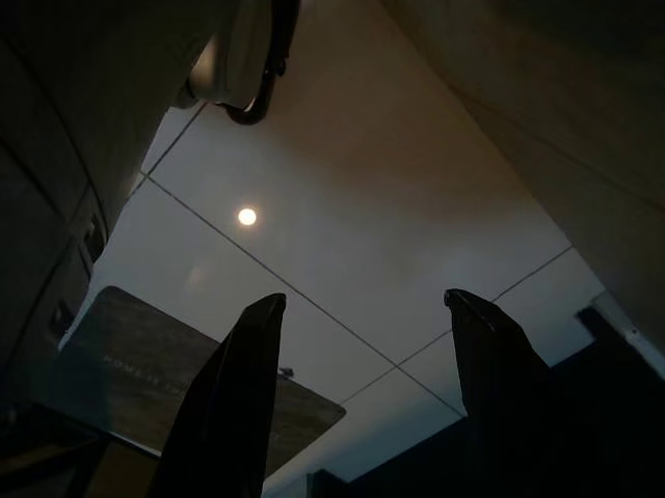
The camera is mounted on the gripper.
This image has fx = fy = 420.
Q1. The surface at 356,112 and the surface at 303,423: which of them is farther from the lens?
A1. surface at 303,423

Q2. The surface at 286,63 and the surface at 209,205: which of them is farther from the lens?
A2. surface at 209,205

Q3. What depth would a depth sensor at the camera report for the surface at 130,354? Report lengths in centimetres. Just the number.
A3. 82

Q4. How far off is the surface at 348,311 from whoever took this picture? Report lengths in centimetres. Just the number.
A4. 78

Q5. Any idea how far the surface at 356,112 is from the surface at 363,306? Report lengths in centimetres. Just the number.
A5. 35

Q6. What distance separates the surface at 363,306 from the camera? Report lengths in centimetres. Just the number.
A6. 77

